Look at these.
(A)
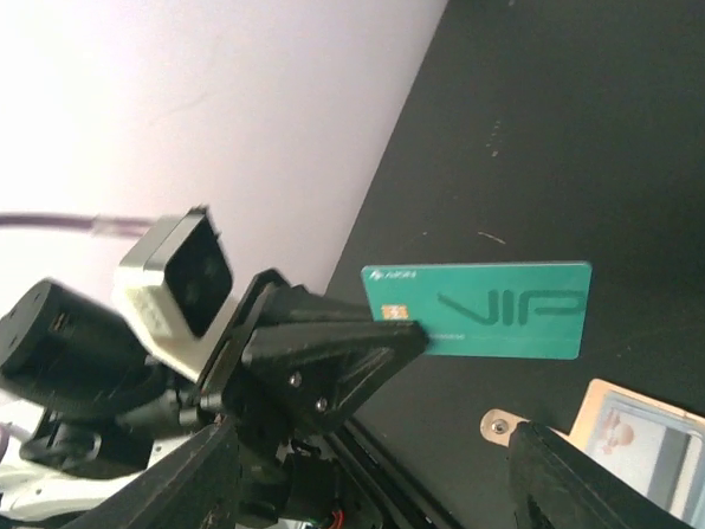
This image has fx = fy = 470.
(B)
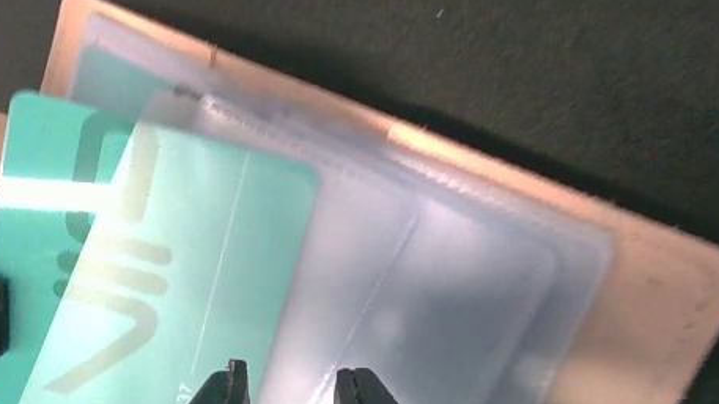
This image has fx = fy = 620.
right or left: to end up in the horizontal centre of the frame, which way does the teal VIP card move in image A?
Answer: left
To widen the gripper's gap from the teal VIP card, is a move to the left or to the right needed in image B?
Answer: right
